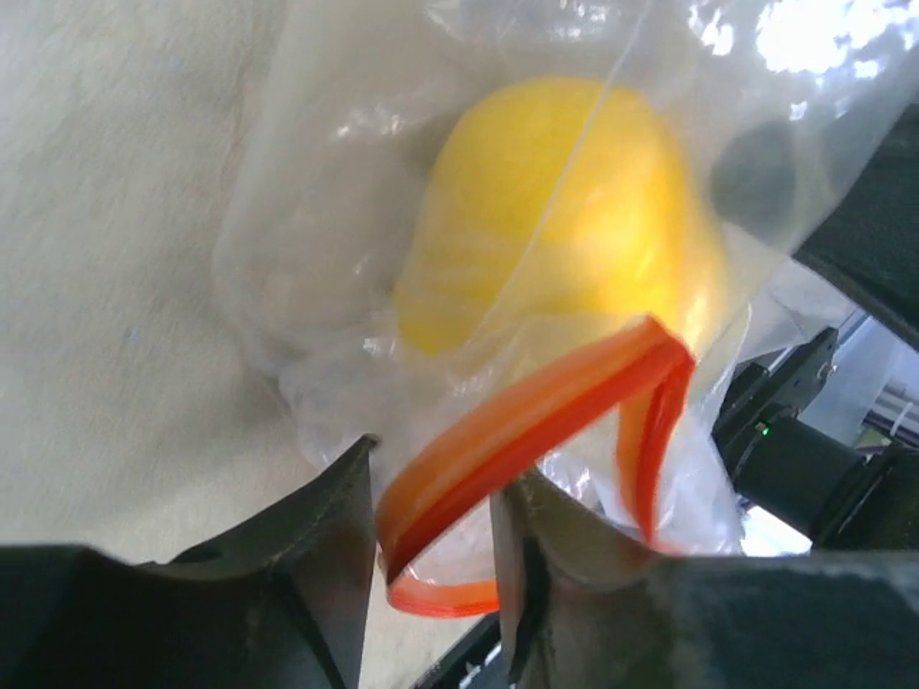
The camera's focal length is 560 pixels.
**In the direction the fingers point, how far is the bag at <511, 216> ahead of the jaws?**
It's 1.1 centimeters.

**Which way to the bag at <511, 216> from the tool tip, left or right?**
From what I can see, right.

